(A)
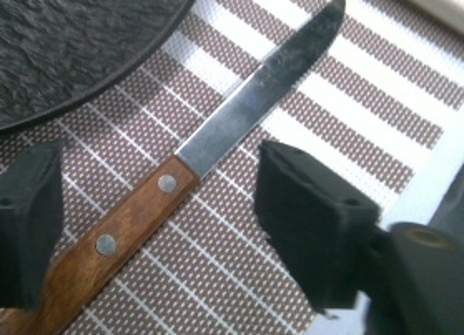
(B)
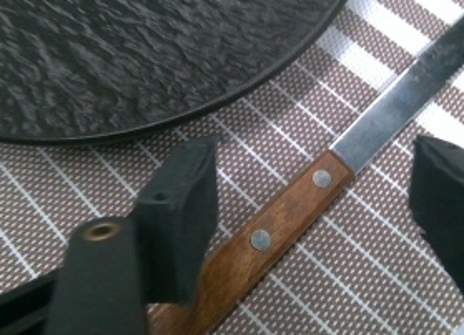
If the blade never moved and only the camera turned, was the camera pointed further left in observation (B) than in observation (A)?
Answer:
yes
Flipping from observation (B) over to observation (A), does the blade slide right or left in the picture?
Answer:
left
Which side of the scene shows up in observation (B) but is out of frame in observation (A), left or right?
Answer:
left
